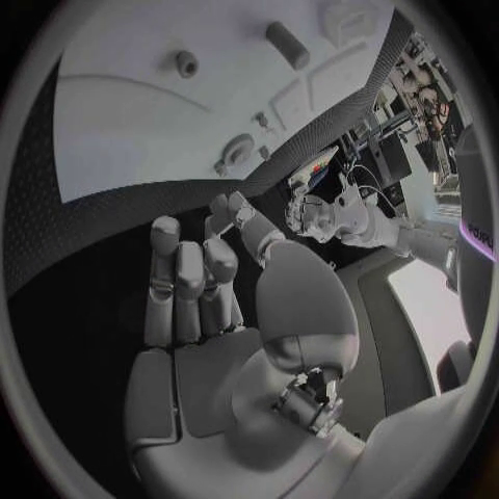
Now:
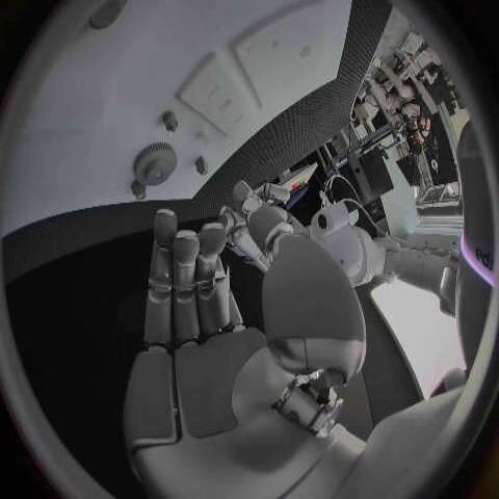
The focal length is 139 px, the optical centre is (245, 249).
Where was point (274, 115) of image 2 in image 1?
[318, 116]
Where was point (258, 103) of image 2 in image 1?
[311, 109]
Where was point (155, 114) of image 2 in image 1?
[253, 113]
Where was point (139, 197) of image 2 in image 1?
[222, 175]
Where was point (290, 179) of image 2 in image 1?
[312, 162]
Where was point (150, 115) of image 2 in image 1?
[250, 113]
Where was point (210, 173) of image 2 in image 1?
[267, 158]
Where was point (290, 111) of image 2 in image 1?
[327, 112]
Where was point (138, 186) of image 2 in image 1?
[222, 166]
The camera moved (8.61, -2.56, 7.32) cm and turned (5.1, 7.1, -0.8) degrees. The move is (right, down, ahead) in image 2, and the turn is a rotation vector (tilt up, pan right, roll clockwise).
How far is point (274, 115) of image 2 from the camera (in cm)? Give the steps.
Same point in image 1: (318, 116)
Lens distortion: too large to triangulate
Depth by eye ≈ 21.2 cm
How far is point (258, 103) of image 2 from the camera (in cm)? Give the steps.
Same point in image 1: (311, 109)
Lens distortion: too large to triangulate
Depth by eye ≈ 16.4 cm
